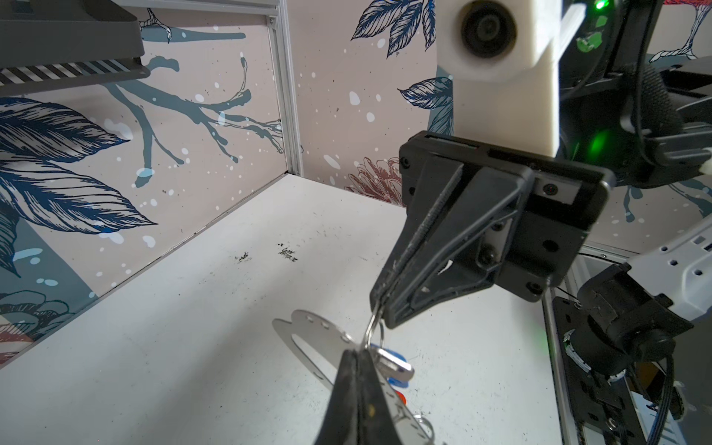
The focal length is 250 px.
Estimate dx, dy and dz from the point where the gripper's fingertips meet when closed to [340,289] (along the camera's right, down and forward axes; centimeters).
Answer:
(-2.4, 7.7, 37.8)

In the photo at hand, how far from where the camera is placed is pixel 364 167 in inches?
29.79

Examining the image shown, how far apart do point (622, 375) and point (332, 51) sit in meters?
0.784

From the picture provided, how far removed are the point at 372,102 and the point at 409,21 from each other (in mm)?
176

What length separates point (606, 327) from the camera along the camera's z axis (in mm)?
309

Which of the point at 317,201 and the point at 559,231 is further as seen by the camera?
the point at 317,201

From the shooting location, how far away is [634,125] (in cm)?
15.6

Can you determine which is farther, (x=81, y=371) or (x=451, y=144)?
(x=81, y=371)

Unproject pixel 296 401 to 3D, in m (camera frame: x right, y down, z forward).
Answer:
(-0.076, 0.227, 0.331)

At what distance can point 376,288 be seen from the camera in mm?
111

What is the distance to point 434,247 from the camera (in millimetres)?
108

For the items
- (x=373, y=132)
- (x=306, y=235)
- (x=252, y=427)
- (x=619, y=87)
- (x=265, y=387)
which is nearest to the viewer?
(x=619, y=87)

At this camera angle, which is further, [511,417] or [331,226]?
[331,226]

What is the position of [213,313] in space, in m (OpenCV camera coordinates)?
(-0.240, 0.153, 0.426)

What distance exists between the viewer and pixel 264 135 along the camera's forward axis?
736mm

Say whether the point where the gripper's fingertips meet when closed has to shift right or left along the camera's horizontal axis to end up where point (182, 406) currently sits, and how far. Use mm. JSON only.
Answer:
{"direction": "left", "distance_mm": 220}

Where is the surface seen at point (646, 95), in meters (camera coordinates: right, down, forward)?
(0.179, -0.069, 0.153)

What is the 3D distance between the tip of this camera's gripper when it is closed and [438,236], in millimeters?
59

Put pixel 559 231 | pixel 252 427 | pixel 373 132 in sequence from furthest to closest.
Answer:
pixel 373 132
pixel 252 427
pixel 559 231

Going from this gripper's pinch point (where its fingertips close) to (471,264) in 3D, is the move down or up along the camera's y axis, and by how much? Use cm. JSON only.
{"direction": "up", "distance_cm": 2.7}

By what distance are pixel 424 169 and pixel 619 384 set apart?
46.1cm

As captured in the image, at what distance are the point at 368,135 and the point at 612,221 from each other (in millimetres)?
593

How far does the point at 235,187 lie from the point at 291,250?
0.915 ft

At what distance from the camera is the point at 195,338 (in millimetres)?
392

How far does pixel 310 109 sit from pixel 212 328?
583 millimetres

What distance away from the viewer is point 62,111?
37.7 cm

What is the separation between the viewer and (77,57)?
0.270 metres
